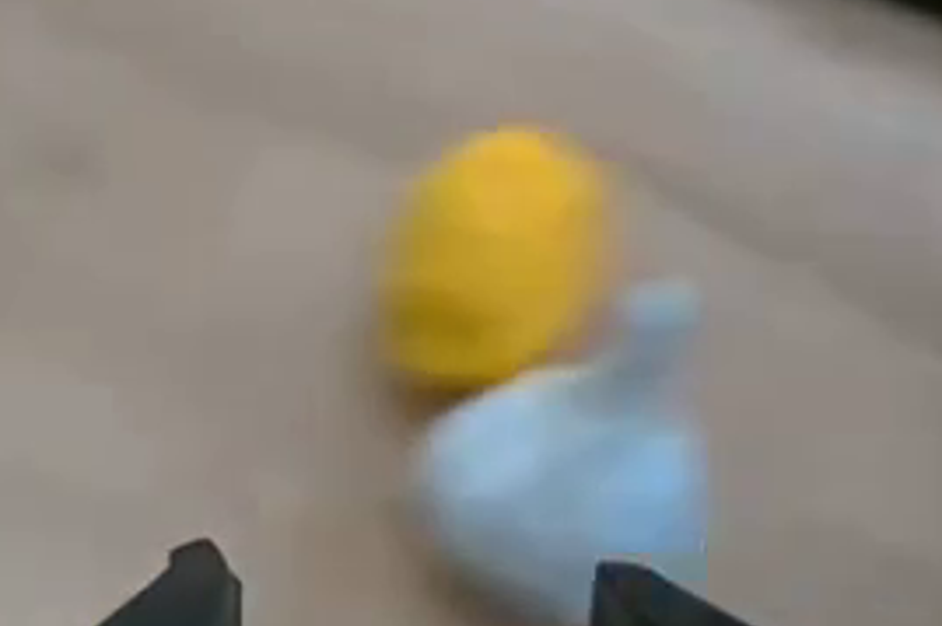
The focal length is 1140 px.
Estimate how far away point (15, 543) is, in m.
0.240
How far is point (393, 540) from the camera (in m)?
0.251
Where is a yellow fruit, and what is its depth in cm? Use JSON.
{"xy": [499, 271], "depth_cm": 24.4}
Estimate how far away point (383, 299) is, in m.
0.285
